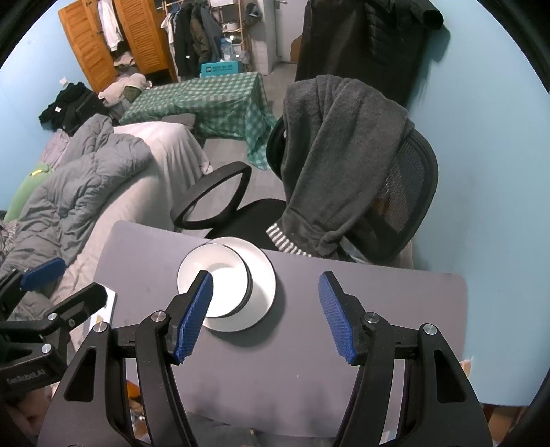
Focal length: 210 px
Seen from the camera, the surface at (425, 229) lies at a depth of 572 mm.
The distance from the camera to the surface at (176, 77) is 1543 mm.
Given the surface at (173, 119) and the surface at (392, 162), the farther one from the lens is the surface at (173, 119).
From the lens, the surface at (273, 80) is about 1810 mm away.
A straight line from the surface at (131, 152) to the surface at (176, 77) would be 1386 mm long.
Along the camera's viewing axis, the surface at (131, 152) is 738 mm out.
